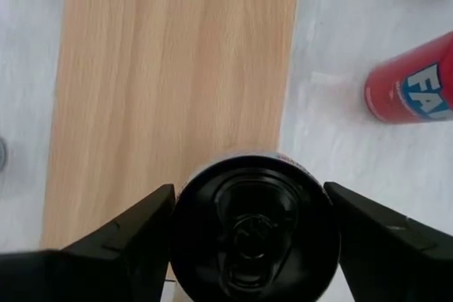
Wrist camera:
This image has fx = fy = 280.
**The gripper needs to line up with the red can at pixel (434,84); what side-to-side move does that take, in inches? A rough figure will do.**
Right 5 in.

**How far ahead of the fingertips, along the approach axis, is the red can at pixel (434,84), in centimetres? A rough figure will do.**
10 cm.

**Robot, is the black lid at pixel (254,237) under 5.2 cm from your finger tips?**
Yes.

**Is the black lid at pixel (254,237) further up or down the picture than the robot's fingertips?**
Down.

